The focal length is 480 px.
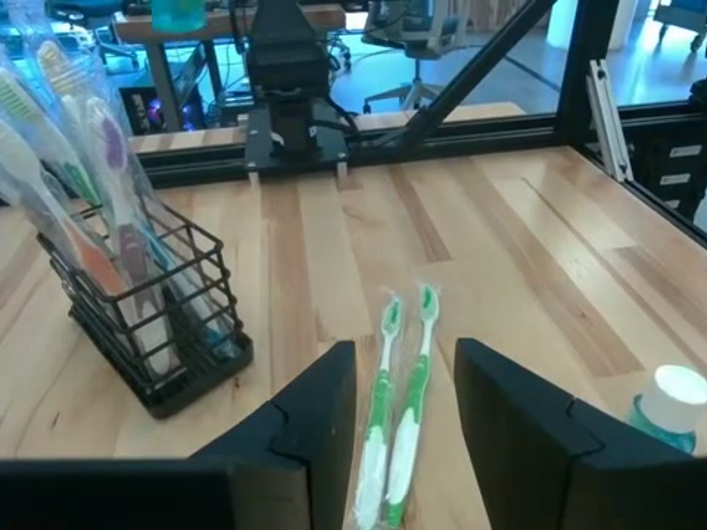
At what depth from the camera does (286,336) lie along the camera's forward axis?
1.204 feet

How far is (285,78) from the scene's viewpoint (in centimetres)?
52.1

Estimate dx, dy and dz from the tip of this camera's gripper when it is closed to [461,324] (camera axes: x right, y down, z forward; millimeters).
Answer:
(70, 26, 256)

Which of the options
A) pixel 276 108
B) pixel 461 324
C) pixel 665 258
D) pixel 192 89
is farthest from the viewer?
pixel 192 89

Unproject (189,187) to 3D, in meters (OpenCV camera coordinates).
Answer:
(-0.199, -0.094, 0.585)

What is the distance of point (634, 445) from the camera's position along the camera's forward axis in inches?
2.34

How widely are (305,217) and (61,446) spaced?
299mm

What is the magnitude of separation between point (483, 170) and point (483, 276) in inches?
8.47

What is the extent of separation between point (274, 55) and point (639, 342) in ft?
1.422

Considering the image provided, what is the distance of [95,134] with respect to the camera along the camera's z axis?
0.223 meters

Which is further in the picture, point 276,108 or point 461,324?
point 276,108

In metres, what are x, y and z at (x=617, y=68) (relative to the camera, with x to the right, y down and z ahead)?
(1.855, -1.379, 3.277)

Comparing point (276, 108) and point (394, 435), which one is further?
point (276, 108)

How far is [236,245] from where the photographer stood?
1.555ft

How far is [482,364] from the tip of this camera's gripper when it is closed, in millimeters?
23

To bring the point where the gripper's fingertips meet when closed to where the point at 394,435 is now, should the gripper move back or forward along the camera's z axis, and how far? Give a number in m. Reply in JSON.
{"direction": "forward", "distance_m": 0.177}

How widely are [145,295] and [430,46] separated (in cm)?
272.8

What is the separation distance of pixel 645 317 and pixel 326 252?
0.275 meters

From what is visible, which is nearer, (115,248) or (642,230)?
(115,248)

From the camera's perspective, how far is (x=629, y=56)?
3481mm

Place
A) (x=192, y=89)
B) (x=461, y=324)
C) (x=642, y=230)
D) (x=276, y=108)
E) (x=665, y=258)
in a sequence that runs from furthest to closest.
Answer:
(x=192, y=89) → (x=276, y=108) → (x=642, y=230) → (x=665, y=258) → (x=461, y=324)

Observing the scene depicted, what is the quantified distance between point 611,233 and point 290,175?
0.365m

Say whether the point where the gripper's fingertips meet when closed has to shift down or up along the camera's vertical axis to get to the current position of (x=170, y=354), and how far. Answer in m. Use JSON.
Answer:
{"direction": "down", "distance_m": 0.035}

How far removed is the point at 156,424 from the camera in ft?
1.007

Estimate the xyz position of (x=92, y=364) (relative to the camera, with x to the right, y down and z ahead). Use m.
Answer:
(-0.192, 0.073, 0.352)

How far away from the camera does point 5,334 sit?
0.384 metres

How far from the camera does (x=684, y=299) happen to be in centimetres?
37.4
